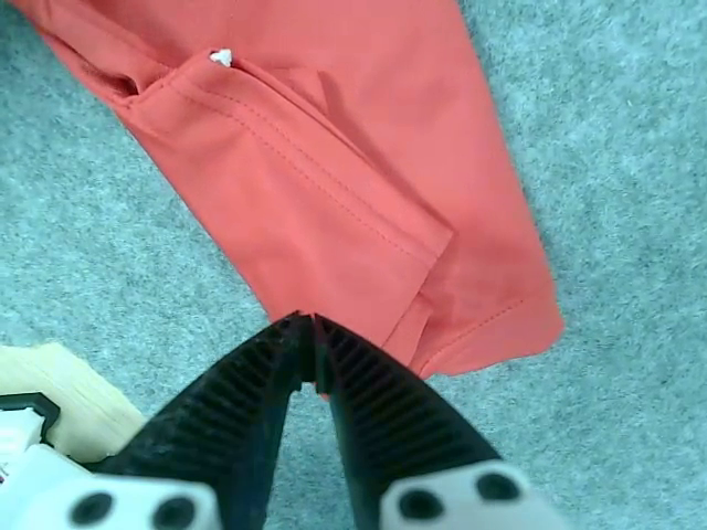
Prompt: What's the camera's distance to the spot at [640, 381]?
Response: 9.5 inches or so.

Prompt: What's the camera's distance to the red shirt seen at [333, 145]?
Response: 7.7 inches or so.

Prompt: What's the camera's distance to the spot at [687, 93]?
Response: 7.2 inches or so.

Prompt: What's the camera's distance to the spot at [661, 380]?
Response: 9.5 inches or so.

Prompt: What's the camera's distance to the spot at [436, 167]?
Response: 7.8 inches or so.

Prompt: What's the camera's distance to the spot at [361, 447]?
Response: 3.5 inches or so.

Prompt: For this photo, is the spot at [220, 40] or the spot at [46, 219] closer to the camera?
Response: Pretty sure it's the spot at [220, 40].

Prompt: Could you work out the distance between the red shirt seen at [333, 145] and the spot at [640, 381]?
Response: Estimated: 7.3 inches.

